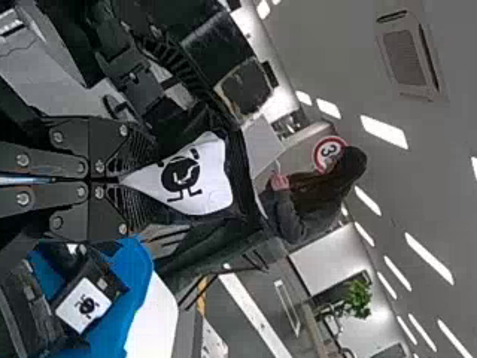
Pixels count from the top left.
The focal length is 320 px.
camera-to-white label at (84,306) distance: 17 inches.
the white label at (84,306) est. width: 2 inches.
